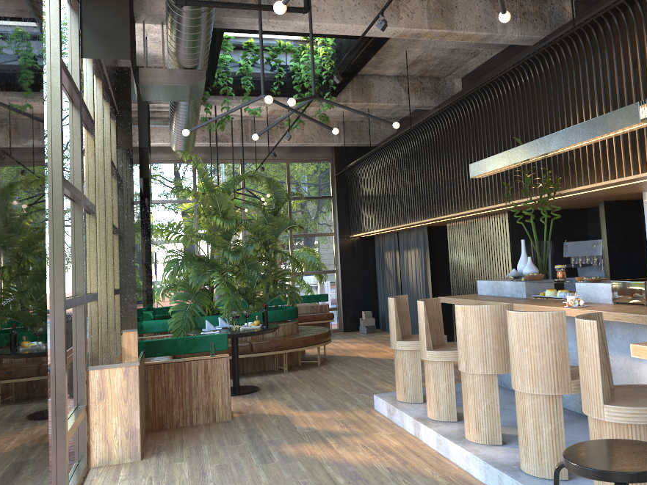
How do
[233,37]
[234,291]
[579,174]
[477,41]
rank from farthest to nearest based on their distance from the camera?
1. [234,291]
2. [233,37]
3. [477,41]
4. [579,174]

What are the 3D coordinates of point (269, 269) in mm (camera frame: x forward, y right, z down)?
(10520, -846, 423)

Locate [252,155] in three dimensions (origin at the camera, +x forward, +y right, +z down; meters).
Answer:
(14.00, -1.49, -1.84)

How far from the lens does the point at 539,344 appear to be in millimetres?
3743

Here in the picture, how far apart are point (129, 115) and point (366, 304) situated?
9.35 m

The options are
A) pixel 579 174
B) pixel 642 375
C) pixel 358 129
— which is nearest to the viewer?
pixel 642 375

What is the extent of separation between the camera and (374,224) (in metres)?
12.6

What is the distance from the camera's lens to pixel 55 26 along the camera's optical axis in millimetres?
4504

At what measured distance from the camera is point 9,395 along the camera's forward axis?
1.32 meters

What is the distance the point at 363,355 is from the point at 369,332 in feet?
10.3

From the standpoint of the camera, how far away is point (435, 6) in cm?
702

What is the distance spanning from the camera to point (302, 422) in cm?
629

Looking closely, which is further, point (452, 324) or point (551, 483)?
point (452, 324)

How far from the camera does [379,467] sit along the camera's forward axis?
15.5 feet

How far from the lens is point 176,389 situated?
6547 mm

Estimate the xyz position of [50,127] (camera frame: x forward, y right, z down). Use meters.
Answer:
(4.43, -1.77, -0.76)

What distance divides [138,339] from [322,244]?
8.85 m

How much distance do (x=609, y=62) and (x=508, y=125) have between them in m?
1.92

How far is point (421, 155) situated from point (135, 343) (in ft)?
18.9

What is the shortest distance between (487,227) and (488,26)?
2921 mm

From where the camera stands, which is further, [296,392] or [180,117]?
[180,117]

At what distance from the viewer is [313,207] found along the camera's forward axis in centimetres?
1433

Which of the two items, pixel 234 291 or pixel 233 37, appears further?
pixel 234 291
